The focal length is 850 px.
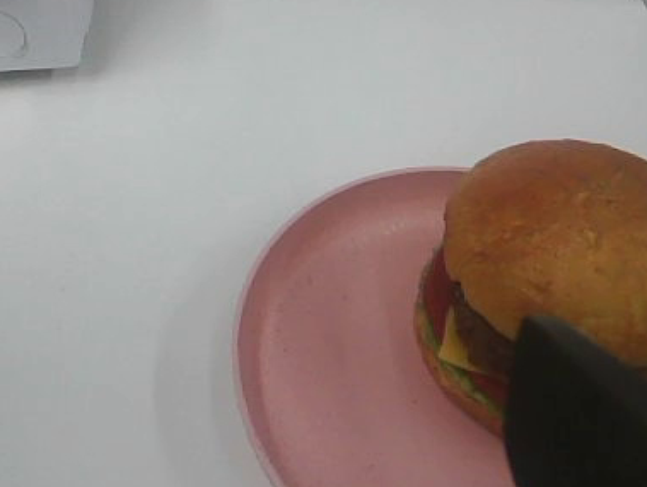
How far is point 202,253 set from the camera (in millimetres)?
430

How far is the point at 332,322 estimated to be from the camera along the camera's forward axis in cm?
40.8

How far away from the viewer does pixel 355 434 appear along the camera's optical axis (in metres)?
0.375

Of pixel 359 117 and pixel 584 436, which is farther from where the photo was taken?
pixel 359 117

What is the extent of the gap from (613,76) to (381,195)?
0.176 meters

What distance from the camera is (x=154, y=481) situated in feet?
1.183

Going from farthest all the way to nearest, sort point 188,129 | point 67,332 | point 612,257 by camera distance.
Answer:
1. point 188,129
2. point 67,332
3. point 612,257

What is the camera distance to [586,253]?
33.4 centimetres

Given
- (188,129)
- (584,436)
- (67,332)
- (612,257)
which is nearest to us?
(584,436)

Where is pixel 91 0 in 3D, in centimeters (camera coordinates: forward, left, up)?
(52.3, 14.8, 15.4)

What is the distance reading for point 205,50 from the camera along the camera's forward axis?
528 mm

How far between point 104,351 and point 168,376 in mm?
33

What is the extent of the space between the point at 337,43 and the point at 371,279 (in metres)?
0.182

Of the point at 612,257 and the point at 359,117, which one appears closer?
the point at 612,257

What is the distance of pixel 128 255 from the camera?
0.430m

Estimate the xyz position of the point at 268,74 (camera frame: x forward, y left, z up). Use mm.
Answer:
(515, 33, 103)

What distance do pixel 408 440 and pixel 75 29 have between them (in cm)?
29.3

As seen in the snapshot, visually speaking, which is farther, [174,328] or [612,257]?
[174,328]

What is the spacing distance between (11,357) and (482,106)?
291 millimetres

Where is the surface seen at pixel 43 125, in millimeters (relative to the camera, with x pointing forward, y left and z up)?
(486, 164, 68)

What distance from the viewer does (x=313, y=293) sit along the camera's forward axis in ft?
1.369

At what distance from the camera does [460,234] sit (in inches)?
14.29

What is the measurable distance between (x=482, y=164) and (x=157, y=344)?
0.169 metres
